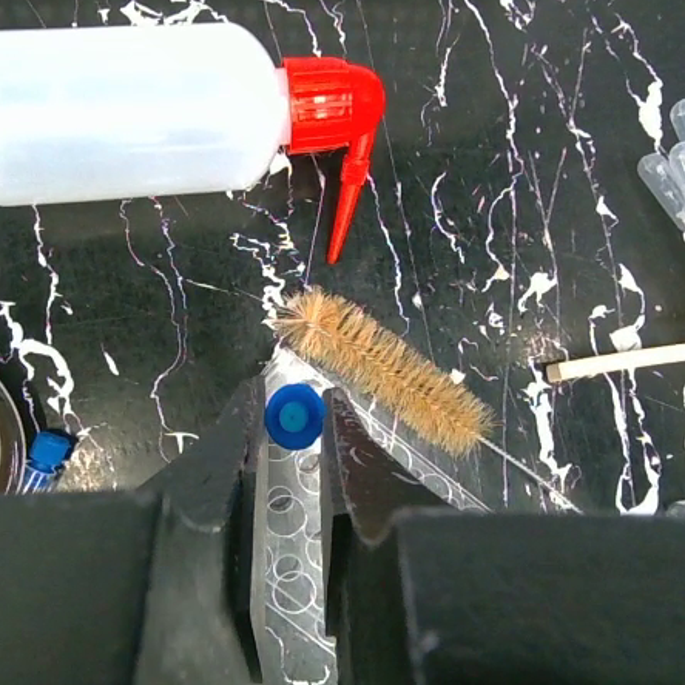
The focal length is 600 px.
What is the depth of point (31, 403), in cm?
23.6
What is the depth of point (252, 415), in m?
0.121
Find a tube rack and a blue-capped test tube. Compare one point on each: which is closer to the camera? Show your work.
Tube rack: pixel (286, 565), depth ≈ 23.9 cm
Blue-capped test tube: pixel (293, 414), depth ≈ 12.5 cm
Compare the depths: 12.5 < 23.9
Closer to the camera: blue-capped test tube
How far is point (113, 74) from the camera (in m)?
0.197
